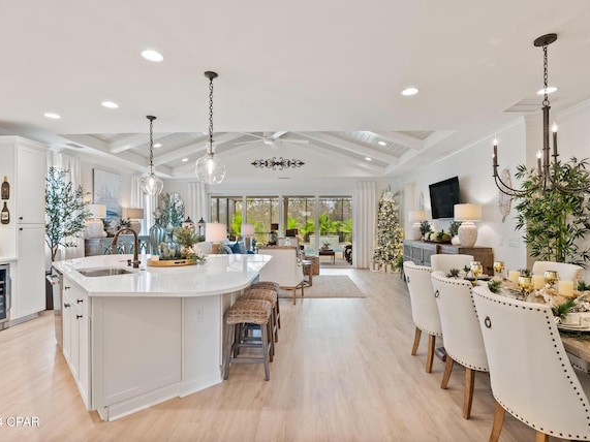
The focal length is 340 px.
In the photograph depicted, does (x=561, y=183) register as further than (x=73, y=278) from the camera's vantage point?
Yes

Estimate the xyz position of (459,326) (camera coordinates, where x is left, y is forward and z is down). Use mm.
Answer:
(-1156, 2360, 745)

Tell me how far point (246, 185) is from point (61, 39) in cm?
812

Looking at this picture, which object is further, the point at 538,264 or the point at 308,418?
the point at 538,264

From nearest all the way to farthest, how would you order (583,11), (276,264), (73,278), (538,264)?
1. (583,11)
2. (73,278)
3. (538,264)
4. (276,264)

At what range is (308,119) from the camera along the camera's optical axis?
14.3 feet

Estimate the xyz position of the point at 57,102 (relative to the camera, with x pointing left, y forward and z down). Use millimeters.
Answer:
(2615, 3695, -1302)

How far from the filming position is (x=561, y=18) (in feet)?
7.15

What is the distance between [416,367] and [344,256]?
748 centimetres

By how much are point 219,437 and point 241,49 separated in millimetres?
2719

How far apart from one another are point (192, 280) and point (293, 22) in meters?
1.98

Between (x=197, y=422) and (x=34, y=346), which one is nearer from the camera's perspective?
(x=197, y=422)

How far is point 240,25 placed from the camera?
2.27 metres

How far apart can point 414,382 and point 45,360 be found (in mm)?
3433

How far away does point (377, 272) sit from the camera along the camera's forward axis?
29.7ft

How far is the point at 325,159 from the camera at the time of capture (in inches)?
367

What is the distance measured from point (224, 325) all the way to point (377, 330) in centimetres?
215

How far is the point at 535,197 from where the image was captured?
12.5 feet

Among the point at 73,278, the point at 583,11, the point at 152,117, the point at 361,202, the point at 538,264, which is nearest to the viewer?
the point at 583,11

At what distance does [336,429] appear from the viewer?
7.25 ft

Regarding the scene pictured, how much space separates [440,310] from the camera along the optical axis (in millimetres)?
2551

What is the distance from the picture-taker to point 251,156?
9.39m

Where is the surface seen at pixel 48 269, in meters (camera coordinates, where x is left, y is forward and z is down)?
(4.05, 5.50, 0.79)
